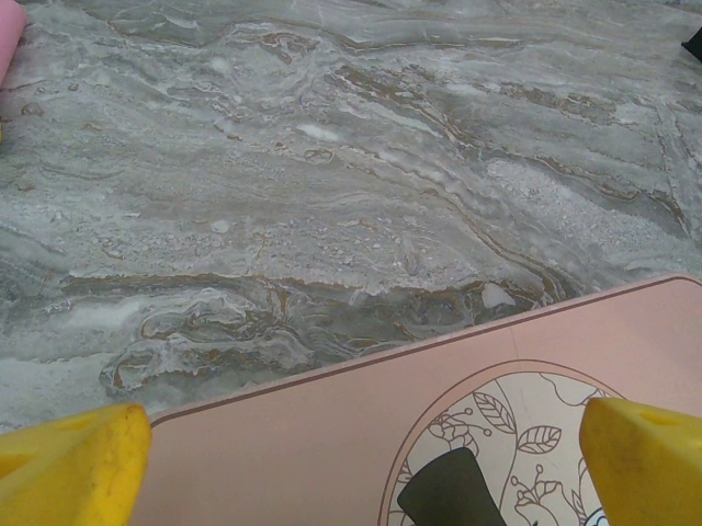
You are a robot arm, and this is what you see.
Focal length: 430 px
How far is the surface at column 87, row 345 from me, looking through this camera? Roughly 217 millimetres.
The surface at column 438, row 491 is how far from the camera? Roughly 127 millimetres.
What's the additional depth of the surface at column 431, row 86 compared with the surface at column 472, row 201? Roughly 73 millimetres.
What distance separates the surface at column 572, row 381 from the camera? Roughly 153 millimetres.
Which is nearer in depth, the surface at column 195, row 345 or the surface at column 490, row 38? The surface at column 195, row 345.
